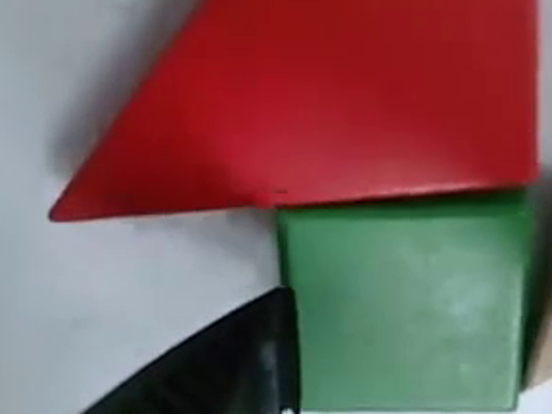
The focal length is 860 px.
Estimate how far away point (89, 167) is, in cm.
12.0
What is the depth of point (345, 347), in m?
0.129
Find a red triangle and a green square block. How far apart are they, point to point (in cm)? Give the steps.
Red triangle: at (353, 64), depth ~ 11.1 cm
Green square block: at (409, 288), depth ~ 12.5 cm
Gap in the image plane ~ 3.1 cm
Depth gap = 12.5 - 11.1 = 1.4 cm
Distance = sqrt(gap in the image plane**2 + depth gap**2) = sqrt(3.1**2 + 1.4**2) = 3.4 cm
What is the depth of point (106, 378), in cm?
14.4
